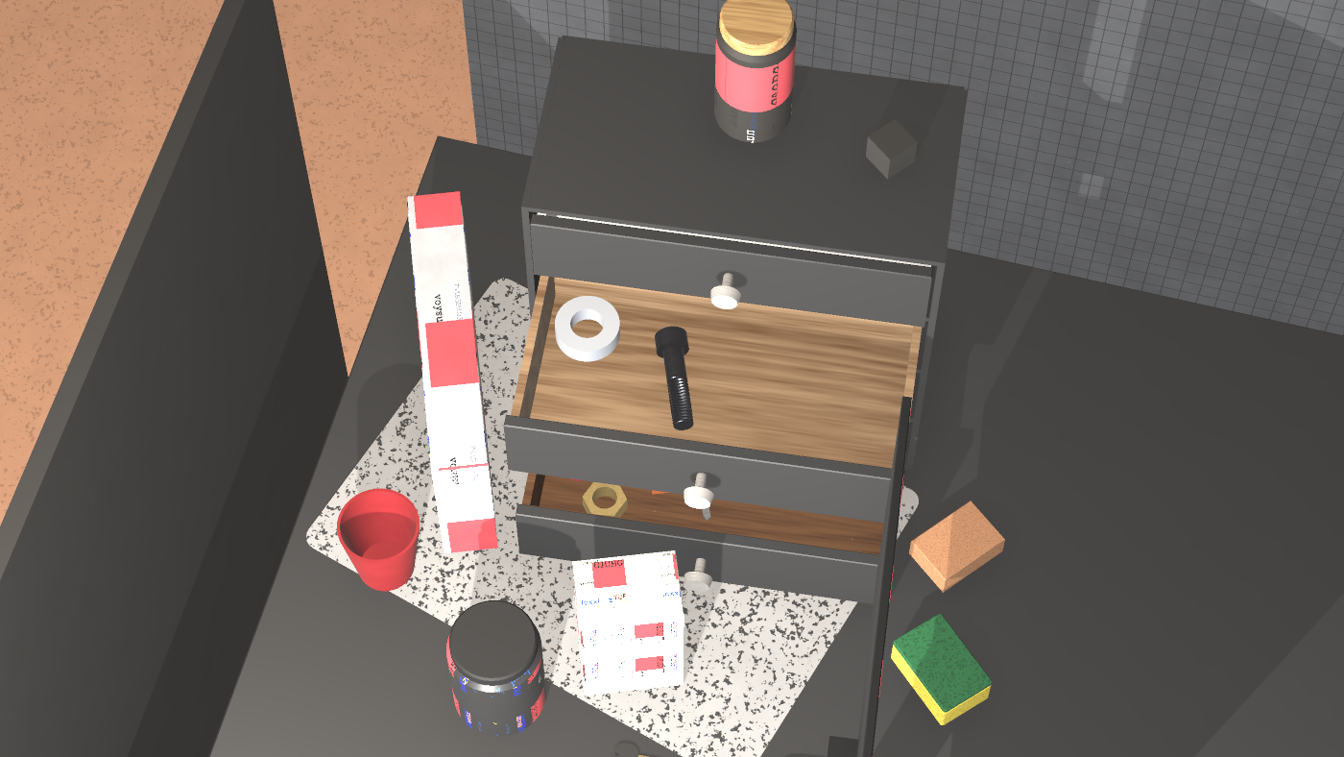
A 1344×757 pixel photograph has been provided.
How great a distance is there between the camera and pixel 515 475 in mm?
2841

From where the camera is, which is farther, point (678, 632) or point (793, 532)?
point (793, 532)

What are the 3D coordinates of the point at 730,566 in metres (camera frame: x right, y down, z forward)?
(0.056, 0.182, 2.738)

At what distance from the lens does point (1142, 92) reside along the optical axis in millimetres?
2892

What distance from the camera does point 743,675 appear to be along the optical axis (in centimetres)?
273.3

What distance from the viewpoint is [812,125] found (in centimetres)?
257.8

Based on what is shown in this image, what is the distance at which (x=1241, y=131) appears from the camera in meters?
2.904

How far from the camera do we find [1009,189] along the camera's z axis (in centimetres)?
310.2

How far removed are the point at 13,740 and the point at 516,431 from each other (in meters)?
0.570

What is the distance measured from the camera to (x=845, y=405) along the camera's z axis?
2.650 metres

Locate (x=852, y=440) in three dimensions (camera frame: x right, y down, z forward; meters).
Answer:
(0.168, 0.058, 2.632)

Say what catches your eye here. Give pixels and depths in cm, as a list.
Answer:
- jar [755, 68]: 246.3 cm
- box [451, 373]: 269.1 cm

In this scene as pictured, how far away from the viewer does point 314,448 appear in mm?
3525

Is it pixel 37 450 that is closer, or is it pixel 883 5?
pixel 37 450

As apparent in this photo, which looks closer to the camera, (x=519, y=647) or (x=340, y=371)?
(x=519, y=647)

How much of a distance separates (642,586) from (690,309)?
27.8cm

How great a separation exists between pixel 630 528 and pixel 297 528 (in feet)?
1.151

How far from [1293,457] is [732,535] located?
0.595 m
